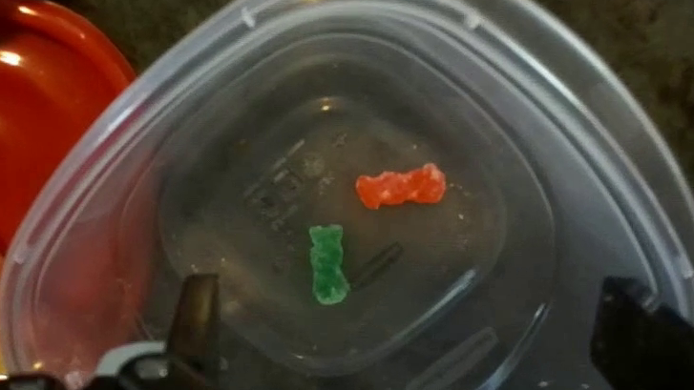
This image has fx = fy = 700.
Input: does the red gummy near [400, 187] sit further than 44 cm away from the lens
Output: no
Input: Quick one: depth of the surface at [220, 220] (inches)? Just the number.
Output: 9.8
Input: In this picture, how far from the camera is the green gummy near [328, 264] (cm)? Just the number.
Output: 25.2
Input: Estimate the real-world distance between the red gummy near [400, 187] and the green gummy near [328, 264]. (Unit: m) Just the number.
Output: 0.038
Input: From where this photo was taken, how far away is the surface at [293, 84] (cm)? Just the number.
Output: 23.7
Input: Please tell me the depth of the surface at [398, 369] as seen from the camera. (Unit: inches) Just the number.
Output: 10.4
